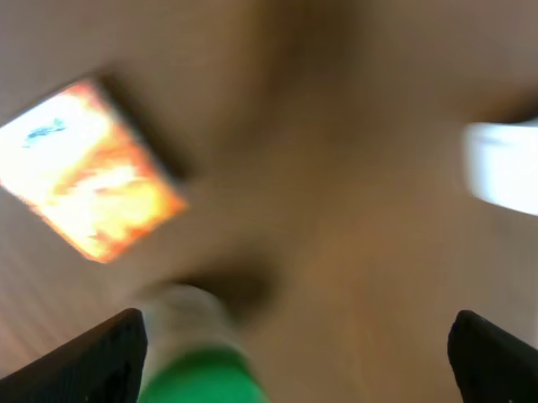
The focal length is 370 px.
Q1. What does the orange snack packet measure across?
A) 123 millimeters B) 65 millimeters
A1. B

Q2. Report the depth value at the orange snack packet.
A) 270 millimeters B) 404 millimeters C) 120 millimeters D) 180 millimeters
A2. D

